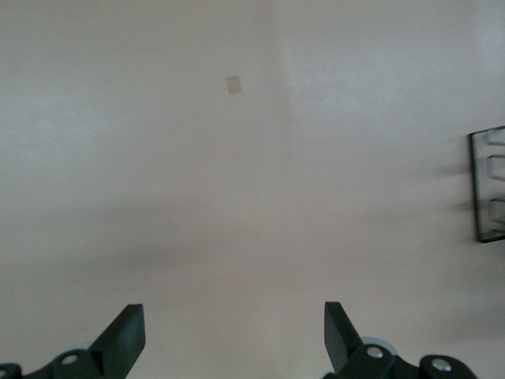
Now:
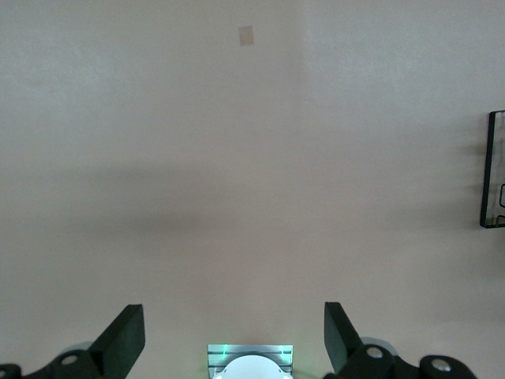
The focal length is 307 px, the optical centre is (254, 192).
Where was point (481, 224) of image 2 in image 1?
[477, 239]
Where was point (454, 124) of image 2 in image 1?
[437, 147]
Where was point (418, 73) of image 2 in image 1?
[398, 104]
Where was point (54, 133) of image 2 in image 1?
[52, 192]
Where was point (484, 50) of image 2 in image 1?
[453, 79]
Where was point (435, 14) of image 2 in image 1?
[405, 51]
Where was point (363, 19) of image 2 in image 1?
[341, 60]
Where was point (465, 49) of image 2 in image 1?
[437, 79]
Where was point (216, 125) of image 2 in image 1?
[212, 170]
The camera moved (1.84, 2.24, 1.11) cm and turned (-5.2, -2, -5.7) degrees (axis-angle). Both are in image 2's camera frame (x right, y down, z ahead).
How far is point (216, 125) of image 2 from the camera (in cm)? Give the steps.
Match in image 1: (212, 170)
Lens distortion: small
Corrected for the turn = (212, 170) rotated by (5.2, 2, 5.7) degrees = (226, 138)
Shift in y = 138 − 125 = 13 px
Pixels from centre = 138 − 192 = -54 px
Depth = (focal length × move down − pixels from centre × move ahead) / shift = (307 × 2.24 − (-54) × 1.11) / 13 = (687.68 − (-59.94)) / 13 = 747.62 / 13 = 57.5 cm
